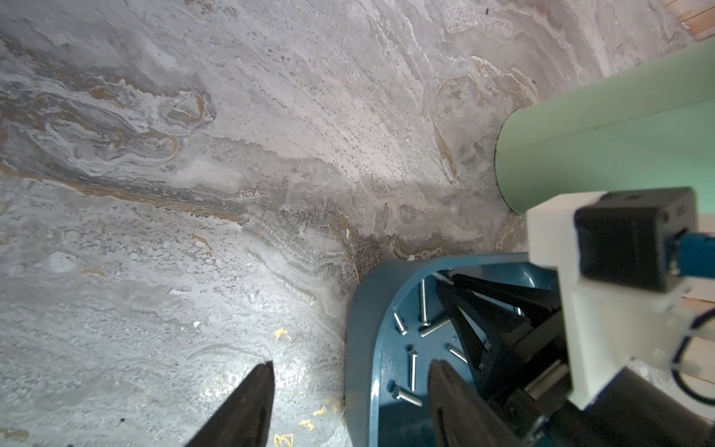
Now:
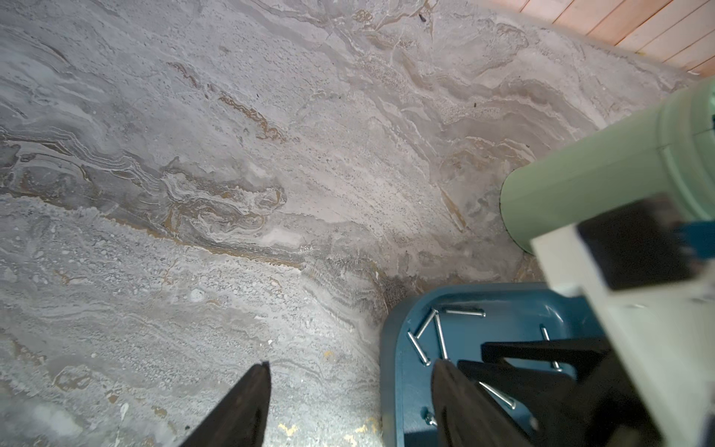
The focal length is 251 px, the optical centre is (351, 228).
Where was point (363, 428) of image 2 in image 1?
[322, 410]
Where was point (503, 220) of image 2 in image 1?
[495, 172]
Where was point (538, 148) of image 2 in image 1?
[543, 86]
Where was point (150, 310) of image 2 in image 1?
out of view
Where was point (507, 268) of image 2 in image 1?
[491, 228]
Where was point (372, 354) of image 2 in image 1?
[336, 329]
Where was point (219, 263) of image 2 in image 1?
[99, 211]
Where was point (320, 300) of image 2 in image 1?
[271, 266]
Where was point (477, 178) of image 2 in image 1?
[476, 116]
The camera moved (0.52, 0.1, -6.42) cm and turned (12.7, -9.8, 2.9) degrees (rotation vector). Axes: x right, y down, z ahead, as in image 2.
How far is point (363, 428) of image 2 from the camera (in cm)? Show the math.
Same point in image 1: (322, 410)
Lens distortion: small, but non-square pixels can throw off triangulation
Depth by eye ≈ 21.7 cm
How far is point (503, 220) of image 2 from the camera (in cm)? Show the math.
Same point in image 1: (495, 172)
Lens distortion: small
Without the rotation = (495, 172) rotated by (-12.7, 9.8, -2.9) degrees = (551, 216)
Shift in x = 551 - 503 = 48 px
Pixels from centre = 551 - 351 = 200 px
Depth = (focal length * move right - pixels from centre * move ahead) / shift = (251 * 0.52 - 200 * (-6.42)) / 48 = (130.52 - (-1284)) / 48 = 1414.52 / 48 = 29.5 cm
